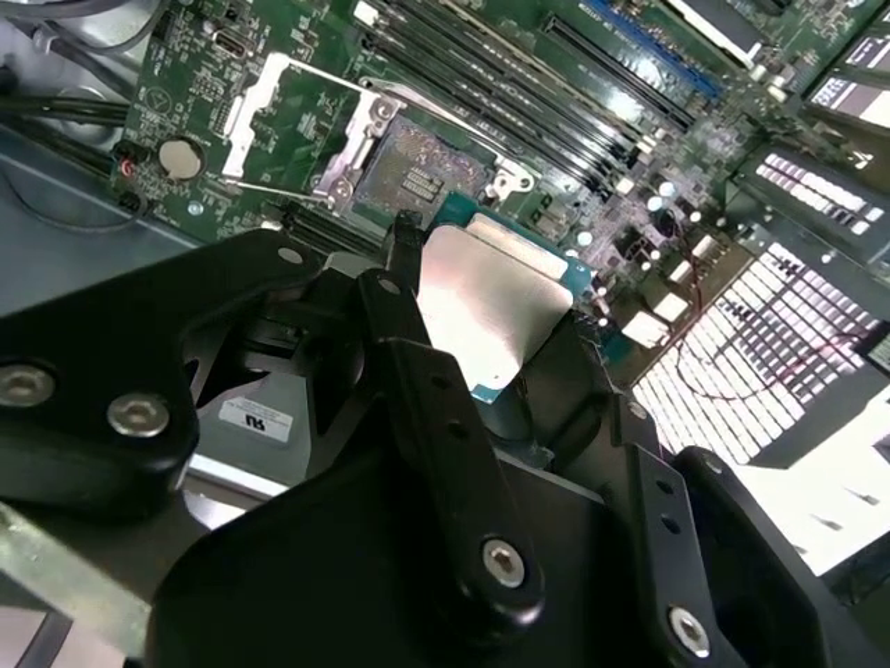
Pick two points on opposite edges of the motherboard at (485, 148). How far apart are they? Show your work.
True size ~ 33.9 cm
Endpoints: (117, 148), (855, 148)
Size in the image = 855 - 117 = 738 px
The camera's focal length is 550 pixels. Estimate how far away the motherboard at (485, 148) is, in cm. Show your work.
Distance = focal length * true size / size in the image = 550 * 33.9 / 738 = 25.3 cm
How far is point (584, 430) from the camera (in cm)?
12.3
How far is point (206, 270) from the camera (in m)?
0.091
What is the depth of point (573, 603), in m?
0.069
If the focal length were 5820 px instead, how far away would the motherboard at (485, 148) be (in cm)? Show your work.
Distance = focal length * true size / size in the image = 5820 * 33.9 / 738 = 267.3 cm
